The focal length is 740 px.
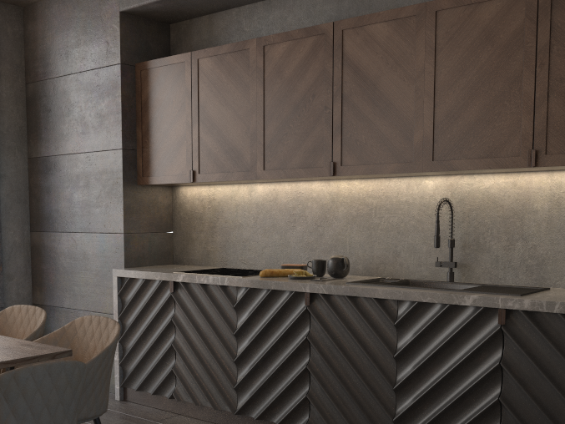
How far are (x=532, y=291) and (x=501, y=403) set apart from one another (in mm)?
563

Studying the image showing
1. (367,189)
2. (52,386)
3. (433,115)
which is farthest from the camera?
(367,189)

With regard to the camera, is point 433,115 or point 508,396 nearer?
point 508,396

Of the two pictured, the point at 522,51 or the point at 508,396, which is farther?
the point at 522,51

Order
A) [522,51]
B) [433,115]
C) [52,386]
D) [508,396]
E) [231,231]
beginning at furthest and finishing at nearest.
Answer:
[231,231] → [433,115] → [522,51] → [508,396] → [52,386]

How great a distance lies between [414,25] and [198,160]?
1690 millimetres

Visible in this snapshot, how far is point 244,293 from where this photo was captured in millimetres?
4401

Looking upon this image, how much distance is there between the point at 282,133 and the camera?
4550mm

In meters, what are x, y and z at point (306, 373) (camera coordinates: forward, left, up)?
(4.15, -0.14, -0.92)

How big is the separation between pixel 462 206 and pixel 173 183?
78.4 inches

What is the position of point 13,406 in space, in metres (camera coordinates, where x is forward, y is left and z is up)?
(2.38, 0.91, -0.65)

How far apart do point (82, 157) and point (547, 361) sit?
3635 millimetres

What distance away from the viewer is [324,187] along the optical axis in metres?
4.78

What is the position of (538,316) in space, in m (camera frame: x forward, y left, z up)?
(3.38, -1.15, -0.47)

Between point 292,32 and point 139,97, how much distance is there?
1.38 metres

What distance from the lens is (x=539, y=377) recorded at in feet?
11.1

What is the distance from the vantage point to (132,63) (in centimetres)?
534

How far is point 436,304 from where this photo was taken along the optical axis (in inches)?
145

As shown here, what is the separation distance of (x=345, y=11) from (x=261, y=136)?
911mm

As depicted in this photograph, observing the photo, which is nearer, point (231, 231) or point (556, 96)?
point (556, 96)

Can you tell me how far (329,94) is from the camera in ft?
14.2

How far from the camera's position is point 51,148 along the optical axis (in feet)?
19.0

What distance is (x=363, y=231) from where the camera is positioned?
4601 millimetres
